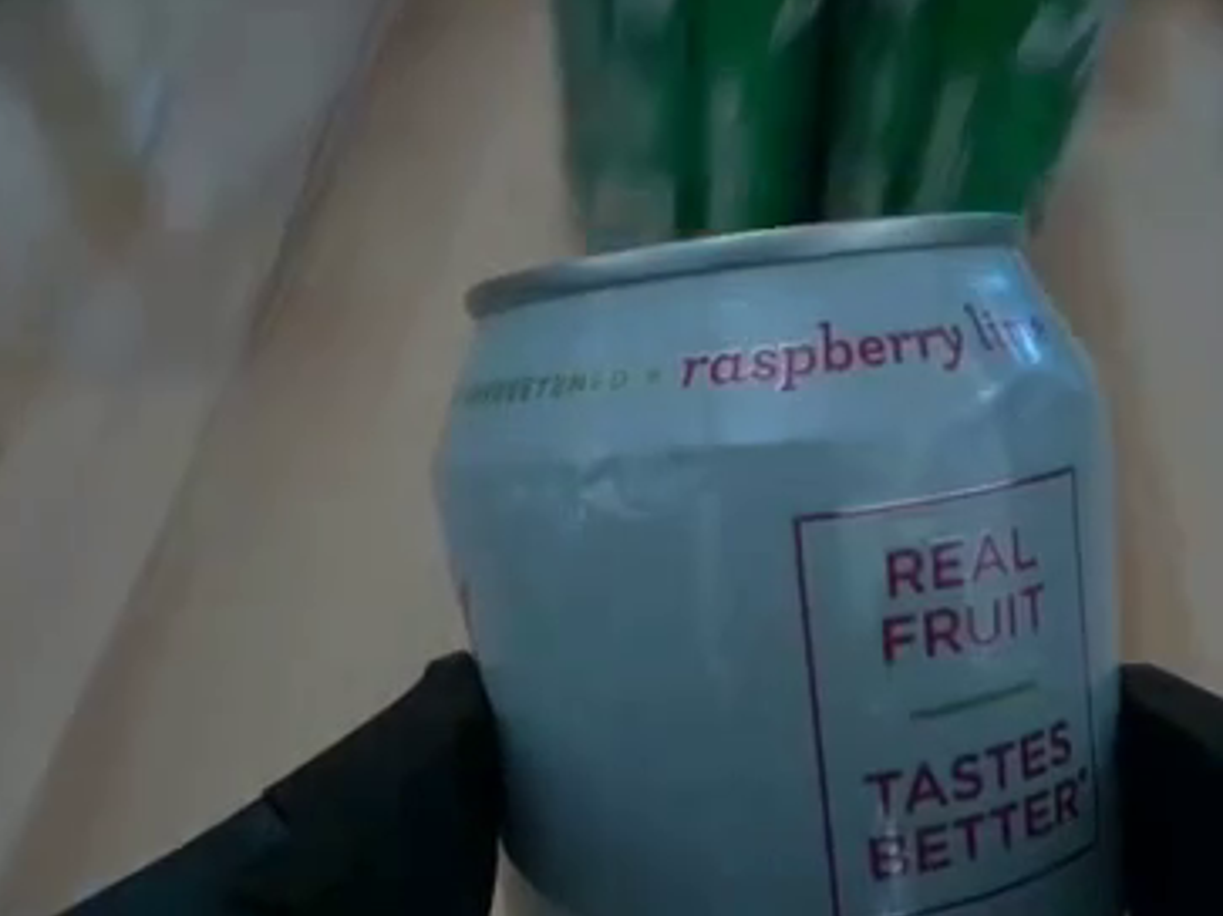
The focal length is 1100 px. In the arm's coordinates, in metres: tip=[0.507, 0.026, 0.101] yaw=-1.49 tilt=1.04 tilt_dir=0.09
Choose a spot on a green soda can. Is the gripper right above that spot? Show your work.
Green soda can: pixel (746, 170)
Going straight down, the gripper lands at: (782, 702)
Offset right in the image: about 0.004 m
Offset up in the image: about 0.177 m
Image right, in the arm's axes = (cos(yaw), sin(yaw)) = (cos(-1.49), sin(-1.49)) = (0.081, -0.997)
Image up, in the arm's axes = (-sin(yaw), cos(yaw)) = (0.997, 0.081)
Move = offset right * image right + offset up * image up = 0.004 * (0.081, -0.997) + 0.177 * (0.997, 0.081) = (0.177, 0.010) m
Target = tip + move = (0.507, 0.026) + (0.177, 0.010) = (0.684, 0.036) m
Distance to move = sqrt(0.177^2 + 0.010^2) = 0.177 m
Lined up (within 0.02 m)? 0.177 >= 0.02, so no
